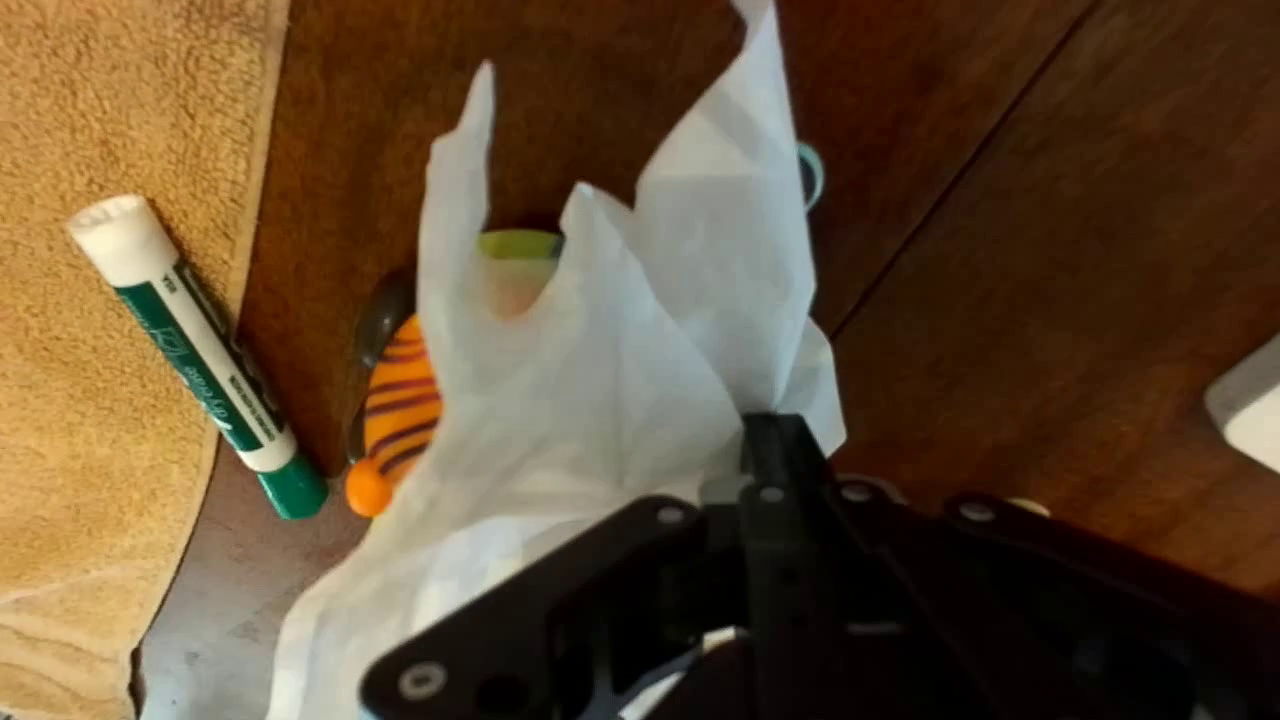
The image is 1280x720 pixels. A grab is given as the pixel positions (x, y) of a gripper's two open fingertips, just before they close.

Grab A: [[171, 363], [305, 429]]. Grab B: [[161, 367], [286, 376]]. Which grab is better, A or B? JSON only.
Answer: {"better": "B", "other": "slips"}

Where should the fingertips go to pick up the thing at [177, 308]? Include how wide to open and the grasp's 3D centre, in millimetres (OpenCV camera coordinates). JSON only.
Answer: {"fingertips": [[178, 384], [285, 382]], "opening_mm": 38, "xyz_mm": [-129, 6, 230]}

